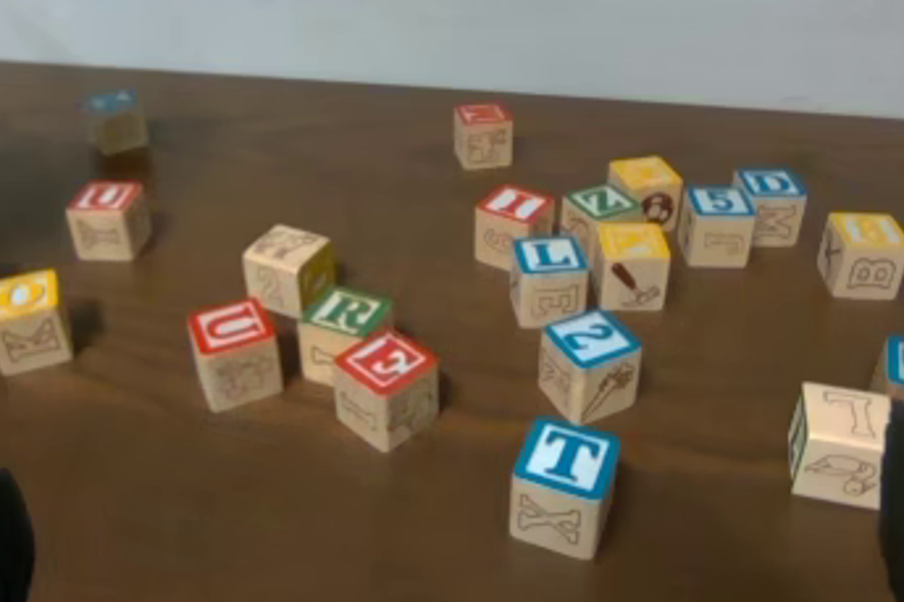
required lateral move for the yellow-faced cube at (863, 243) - Right
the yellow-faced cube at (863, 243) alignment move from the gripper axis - Right: 193 millimetres / down: 99 millimetres
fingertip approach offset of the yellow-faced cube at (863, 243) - 287 millimetres
